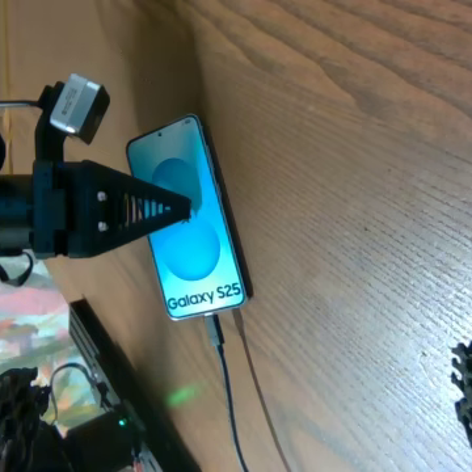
* **estimated depth of the phone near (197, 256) (centimeters):** 32
* **the phone lateral offset from jaws (centimeters):** left 3
